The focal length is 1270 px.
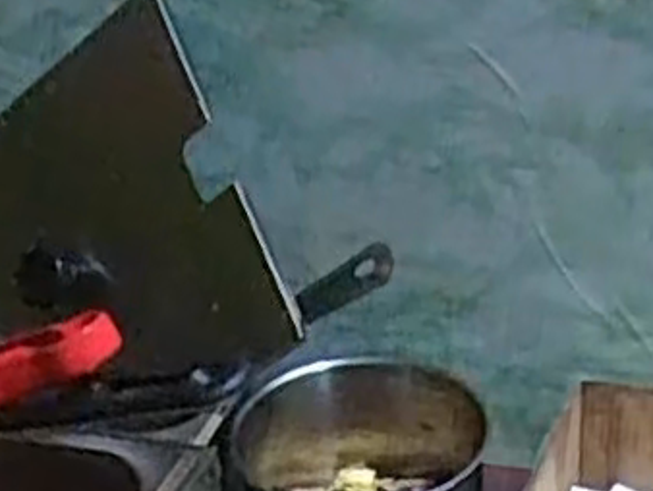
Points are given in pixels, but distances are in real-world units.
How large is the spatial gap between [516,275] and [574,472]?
6.16 inches

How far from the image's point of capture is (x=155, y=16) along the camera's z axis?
2.826 ft

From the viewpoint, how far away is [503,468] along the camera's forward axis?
943mm

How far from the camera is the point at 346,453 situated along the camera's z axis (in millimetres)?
961

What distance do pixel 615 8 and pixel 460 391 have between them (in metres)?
0.304

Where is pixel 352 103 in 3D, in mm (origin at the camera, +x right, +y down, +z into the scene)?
(18, -97, 881)

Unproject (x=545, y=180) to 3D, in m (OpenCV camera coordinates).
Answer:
(0.144, -0.043, 0.834)

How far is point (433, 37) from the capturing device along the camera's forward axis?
32.43 inches

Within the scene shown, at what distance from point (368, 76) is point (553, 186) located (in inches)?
5.71

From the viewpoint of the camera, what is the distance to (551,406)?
0.915 m

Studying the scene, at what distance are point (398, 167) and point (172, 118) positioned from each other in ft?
0.503

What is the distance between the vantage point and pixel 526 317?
0.890m

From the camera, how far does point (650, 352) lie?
2.857ft

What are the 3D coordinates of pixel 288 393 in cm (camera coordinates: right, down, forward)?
(-2.8, 10.9, 94.3)

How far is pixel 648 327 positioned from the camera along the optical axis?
0.866 meters

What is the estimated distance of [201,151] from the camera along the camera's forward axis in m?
0.888

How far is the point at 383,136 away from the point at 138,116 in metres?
0.161

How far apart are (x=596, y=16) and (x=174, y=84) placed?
278 millimetres
